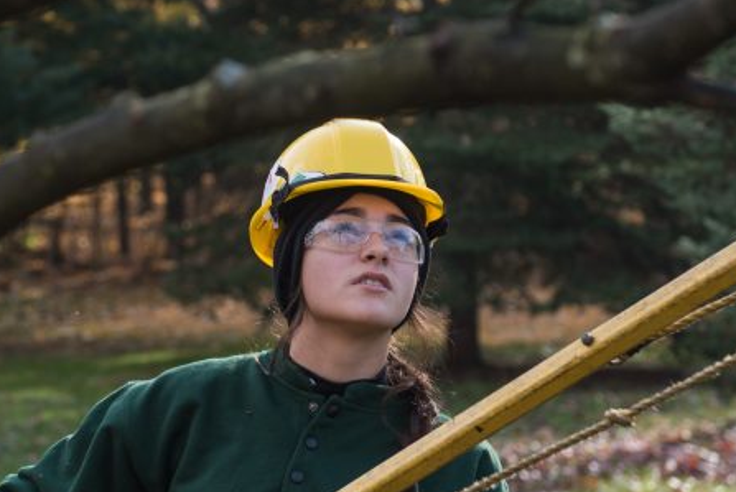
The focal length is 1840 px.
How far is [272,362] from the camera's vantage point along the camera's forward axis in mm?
3634

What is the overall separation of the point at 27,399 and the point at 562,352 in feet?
46.8

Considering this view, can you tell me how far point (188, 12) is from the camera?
26.3 metres

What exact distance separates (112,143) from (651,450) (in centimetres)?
1302

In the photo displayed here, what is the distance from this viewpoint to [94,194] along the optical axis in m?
31.6

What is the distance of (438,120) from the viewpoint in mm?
16633

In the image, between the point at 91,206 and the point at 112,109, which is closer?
the point at 112,109

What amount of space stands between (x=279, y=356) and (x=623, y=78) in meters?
2.02

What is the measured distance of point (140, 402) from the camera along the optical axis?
3546mm

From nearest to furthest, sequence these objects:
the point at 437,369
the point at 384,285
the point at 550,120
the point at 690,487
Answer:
the point at 384,285 → the point at 437,369 → the point at 690,487 → the point at 550,120

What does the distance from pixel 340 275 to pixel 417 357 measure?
0.50m

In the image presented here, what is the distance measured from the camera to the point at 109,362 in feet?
66.3

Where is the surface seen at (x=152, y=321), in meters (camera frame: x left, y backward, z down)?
(2.90, -24.65, 1.02)

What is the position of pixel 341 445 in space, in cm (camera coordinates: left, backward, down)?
(5, -351, 38)

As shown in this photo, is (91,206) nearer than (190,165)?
No

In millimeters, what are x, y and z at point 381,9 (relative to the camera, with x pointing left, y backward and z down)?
(-132, -18673, -2404)

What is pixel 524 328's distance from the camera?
23067 mm

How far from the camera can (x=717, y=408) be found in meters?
16.3

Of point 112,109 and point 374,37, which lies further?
point 374,37

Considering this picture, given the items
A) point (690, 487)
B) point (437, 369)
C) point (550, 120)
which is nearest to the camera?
point (437, 369)

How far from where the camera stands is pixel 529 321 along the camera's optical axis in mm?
23621

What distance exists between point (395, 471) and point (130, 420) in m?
0.60

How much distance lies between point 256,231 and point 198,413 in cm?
62
